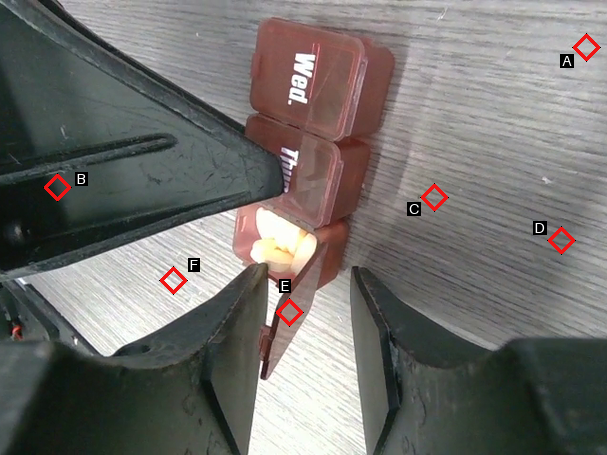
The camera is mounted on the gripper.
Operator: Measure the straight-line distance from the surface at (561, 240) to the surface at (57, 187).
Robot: About 136 mm.
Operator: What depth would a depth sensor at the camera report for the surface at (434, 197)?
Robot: About 127 mm.
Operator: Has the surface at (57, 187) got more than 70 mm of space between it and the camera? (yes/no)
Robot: Yes.
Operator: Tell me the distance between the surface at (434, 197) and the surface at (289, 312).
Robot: About 58 mm.
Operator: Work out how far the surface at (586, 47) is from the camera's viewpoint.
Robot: About 94 mm.
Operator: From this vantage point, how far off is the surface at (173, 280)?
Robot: About 236 mm.
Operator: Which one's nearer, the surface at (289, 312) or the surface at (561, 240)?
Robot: The surface at (561, 240).
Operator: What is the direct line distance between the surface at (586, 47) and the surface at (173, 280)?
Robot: About 213 mm.
